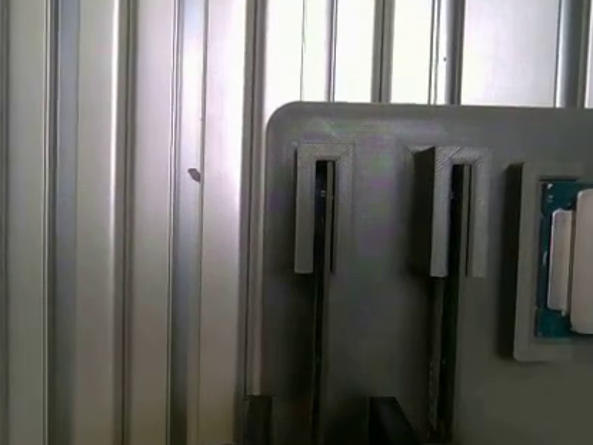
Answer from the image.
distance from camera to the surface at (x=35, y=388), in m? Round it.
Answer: approx. 0.18 m
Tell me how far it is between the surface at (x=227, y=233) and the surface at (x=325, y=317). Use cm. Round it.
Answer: approx. 4 cm
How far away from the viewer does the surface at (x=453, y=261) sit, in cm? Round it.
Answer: approx. 16 cm
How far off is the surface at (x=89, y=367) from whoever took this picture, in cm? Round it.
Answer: approx. 18 cm
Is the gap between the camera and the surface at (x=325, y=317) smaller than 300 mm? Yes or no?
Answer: yes
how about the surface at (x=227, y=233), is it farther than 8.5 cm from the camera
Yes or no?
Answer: yes
